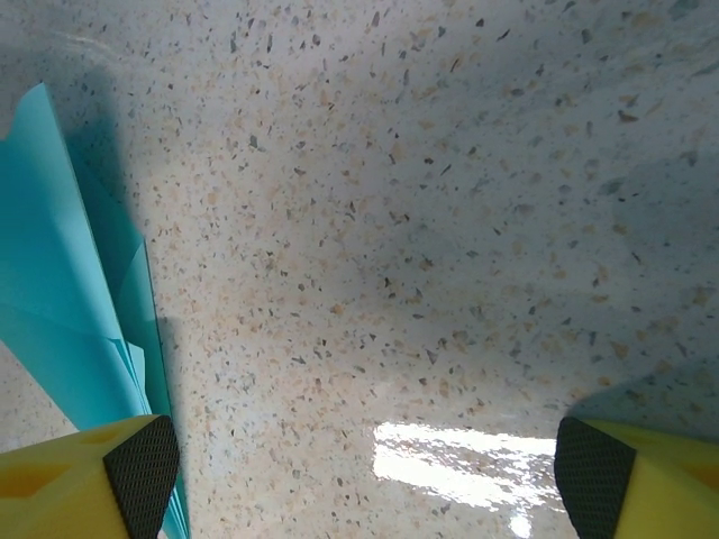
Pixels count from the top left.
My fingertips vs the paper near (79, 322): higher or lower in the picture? Lower.
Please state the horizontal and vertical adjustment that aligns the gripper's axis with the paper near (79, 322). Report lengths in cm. Left 11.4 cm, then down 2.2 cm.
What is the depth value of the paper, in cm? 17.4 cm.
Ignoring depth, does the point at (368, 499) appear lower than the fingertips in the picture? Yes.
